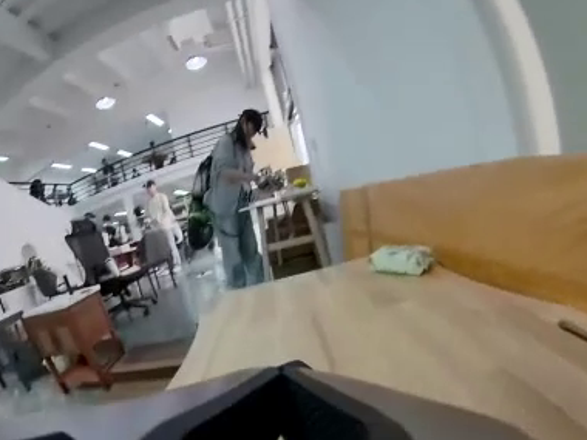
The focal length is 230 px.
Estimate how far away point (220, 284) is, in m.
2.651
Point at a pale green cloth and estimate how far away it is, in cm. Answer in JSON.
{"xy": [400, 258], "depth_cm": 60.5}
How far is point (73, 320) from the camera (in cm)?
124.8
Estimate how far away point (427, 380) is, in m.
0.265
